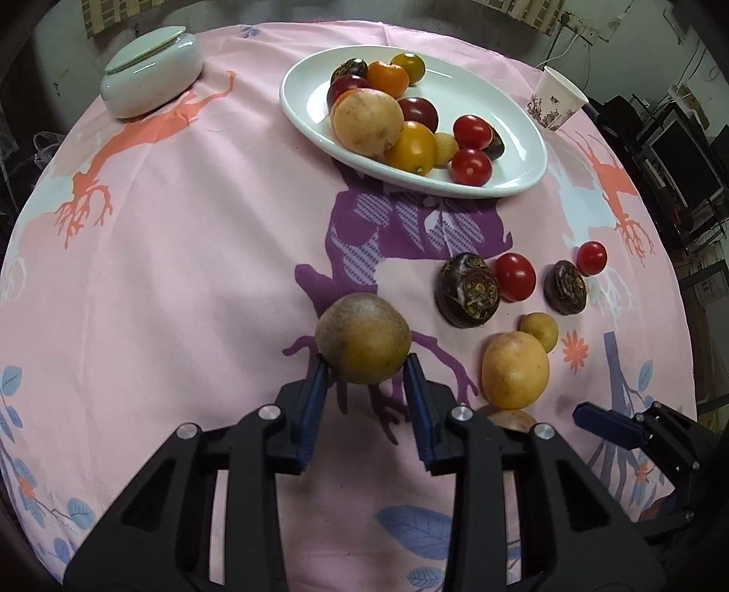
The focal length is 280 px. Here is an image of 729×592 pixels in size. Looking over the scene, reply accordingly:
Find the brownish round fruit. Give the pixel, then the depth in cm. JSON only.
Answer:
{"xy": [363, 338], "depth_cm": 10.8}

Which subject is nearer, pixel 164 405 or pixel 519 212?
pixel 164 405

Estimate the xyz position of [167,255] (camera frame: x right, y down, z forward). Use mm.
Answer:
(-128, -22, 149)

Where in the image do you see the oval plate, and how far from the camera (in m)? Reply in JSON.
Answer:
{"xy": [515, 137], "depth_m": 0.234}

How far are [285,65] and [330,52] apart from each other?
0.189 ft

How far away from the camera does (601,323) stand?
18.3cm

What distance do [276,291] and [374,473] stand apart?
114 millimetres

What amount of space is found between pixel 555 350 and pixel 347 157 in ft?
0.640

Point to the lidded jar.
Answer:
[151, 73]

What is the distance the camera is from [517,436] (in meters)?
0.069

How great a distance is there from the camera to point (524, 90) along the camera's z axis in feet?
1.036

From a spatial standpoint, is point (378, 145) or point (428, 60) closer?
point (378, 145)

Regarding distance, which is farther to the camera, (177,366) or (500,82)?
(500,82)

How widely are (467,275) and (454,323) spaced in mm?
29

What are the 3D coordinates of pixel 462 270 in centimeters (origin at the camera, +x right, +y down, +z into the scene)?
(5.5, -1.1, 15.2)

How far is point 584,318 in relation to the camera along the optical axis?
182 mm

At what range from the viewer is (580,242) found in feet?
0.697

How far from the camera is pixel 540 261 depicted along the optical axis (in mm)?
193

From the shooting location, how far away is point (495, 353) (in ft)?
0.461

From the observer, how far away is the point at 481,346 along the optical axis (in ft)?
0.523
